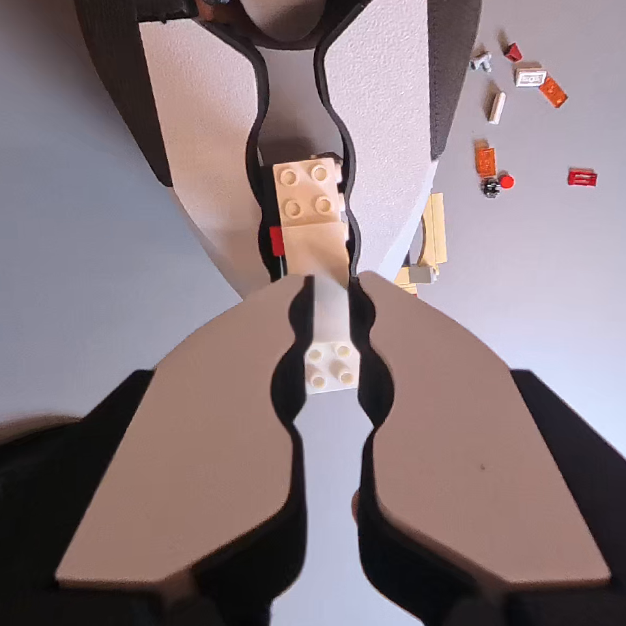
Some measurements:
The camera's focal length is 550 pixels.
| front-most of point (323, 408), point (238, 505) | Point (238, 505). |
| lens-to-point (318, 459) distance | 36.2 cm. |
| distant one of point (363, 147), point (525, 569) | Point (363, 147). |
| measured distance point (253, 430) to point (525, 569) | 4.1 cm. |
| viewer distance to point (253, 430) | 8.4 cm. |
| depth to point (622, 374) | 36.4 cm. |
